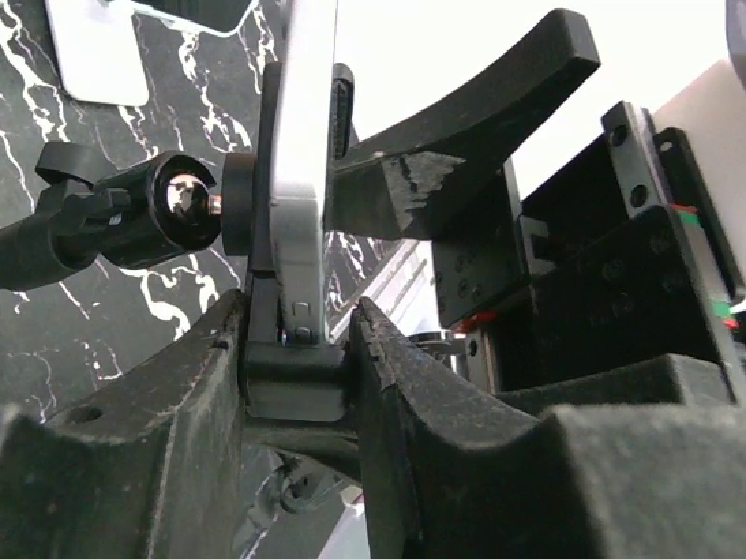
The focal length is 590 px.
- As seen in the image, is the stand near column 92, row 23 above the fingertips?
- yes
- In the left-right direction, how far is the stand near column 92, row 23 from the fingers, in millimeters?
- left by 141 mm
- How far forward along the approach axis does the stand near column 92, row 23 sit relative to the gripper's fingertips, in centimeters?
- 27.4 cm
